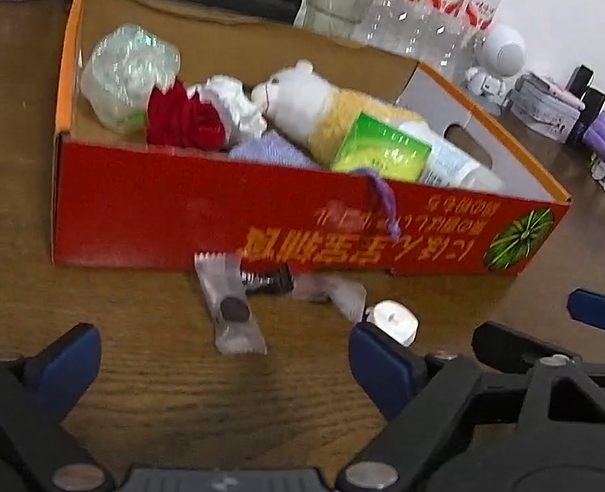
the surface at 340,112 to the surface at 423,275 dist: 12 centimeters
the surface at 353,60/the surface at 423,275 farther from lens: the surface at 353,60
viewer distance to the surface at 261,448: 19 centimeters
